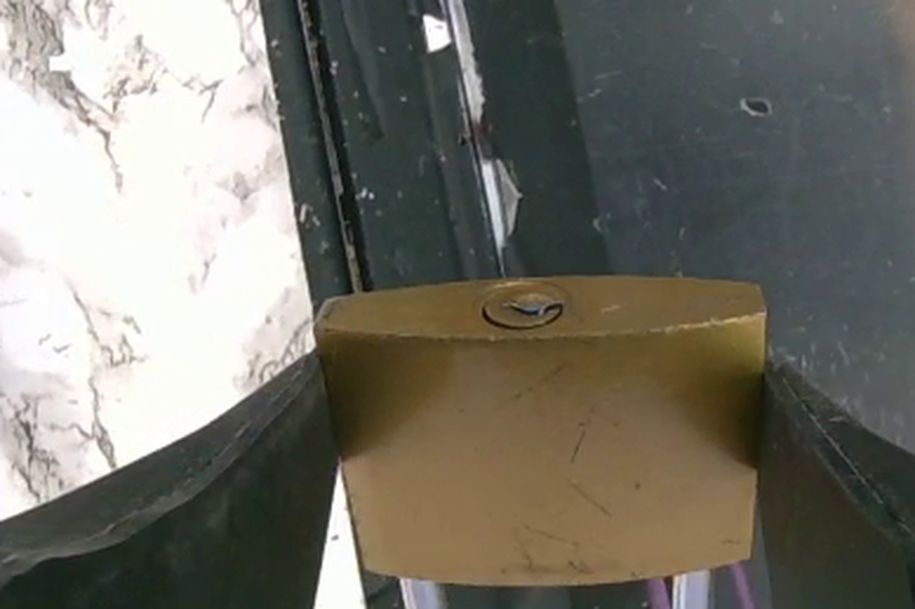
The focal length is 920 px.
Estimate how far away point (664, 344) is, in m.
0.131
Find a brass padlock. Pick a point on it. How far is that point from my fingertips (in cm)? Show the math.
Where the fingertips would meet: at (552, 386), depth ≈ 14.9 cm
Brass padlock: at (542, 433), depth ≈ 13.5 cm
Ahead = object depth - fingertip depth = 13.5 - 14.9 = -1.4 cm
Right of the fingertips ≈ -0.1 cm
Down from the fingertips ≈ 0.5 cm
Distance = √(ahead² + right² + down²) = √((-1.4)² + (-0.1)² + 0.5²) = 1.5 cm
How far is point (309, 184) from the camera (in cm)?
36.3
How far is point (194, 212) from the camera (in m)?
0.331
